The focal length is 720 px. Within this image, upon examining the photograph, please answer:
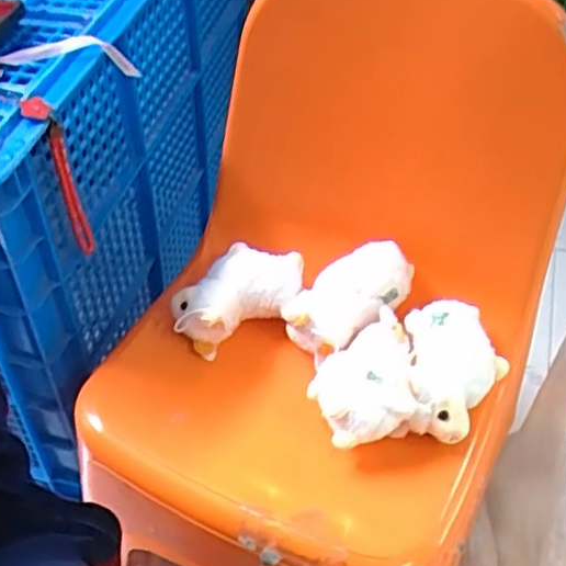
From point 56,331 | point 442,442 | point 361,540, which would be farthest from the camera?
point 56,331

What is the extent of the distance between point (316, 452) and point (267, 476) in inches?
1.86

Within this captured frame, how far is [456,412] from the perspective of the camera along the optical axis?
0.559 m

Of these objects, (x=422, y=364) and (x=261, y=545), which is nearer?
(x=261, y=545)

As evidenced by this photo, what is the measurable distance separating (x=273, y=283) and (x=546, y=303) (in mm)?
730

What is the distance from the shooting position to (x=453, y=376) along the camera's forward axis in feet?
1.936

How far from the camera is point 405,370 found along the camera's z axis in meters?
0.591

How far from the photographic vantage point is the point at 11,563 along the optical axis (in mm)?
262

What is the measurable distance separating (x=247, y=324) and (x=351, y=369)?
0.425 feet

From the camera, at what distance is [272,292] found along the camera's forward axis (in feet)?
2.111

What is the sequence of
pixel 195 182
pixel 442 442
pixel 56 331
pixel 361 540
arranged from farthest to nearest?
pixel 195 182, pixel 56 331, pixel 442 442, pixel 361 540

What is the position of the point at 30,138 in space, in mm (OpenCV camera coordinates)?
(-182, -103, 508)

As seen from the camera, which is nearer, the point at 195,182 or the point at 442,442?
the point at 442,442

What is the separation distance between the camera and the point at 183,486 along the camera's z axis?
1.806ft

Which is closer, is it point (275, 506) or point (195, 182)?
point (275, 506)

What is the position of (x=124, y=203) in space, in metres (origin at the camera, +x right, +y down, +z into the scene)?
(-0.162, -0.081, 0.727)

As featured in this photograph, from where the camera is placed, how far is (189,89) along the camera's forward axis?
33.55 inches

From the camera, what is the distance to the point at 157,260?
0.860 metres

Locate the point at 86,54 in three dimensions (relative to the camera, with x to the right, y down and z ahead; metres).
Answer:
(-0.160, -0.185, 0.579)

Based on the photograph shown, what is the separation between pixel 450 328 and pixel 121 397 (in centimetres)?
28.1

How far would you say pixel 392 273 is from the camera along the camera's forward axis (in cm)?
63.0

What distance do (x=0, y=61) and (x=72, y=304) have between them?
0.219 meters

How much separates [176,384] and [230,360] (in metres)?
0.056
